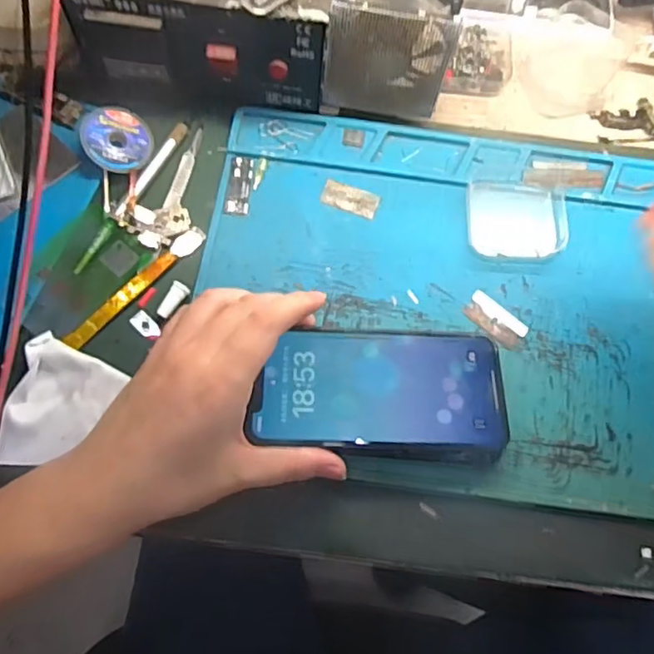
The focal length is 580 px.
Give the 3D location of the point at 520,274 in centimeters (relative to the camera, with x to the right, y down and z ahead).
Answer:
(12.6, -3.5, 38.2)

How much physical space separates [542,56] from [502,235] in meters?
0.17

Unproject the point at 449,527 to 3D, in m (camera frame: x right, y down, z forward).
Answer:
(0.068, 0.112, 0.325)

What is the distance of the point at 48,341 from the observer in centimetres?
34.3

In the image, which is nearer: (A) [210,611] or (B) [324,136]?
(B) [324,136]

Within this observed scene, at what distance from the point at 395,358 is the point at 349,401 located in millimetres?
39

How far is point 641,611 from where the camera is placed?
0.57 m

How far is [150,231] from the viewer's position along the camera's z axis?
0.38 meters

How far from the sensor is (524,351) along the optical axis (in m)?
0.36

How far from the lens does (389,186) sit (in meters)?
0.40

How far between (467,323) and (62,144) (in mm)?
295

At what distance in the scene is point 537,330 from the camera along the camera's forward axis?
1.208 feet

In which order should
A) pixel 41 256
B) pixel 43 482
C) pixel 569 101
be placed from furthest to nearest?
1. pixel 569 101
2. pixel 41 256
3. pixel 43 482

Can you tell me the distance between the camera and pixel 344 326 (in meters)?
0.36

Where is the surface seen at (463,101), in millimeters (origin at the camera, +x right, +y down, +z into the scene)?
(103, -169, 438)

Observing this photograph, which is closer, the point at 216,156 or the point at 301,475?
the point at 301,475

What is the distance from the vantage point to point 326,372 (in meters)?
0.34

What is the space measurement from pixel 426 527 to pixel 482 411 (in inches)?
2.84

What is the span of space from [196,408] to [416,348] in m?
0.14

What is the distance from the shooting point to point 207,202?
0.39 m

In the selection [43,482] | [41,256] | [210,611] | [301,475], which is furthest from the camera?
[210,611]

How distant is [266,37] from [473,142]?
15.9cm

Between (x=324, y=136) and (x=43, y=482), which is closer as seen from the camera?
(x=43, y=482)
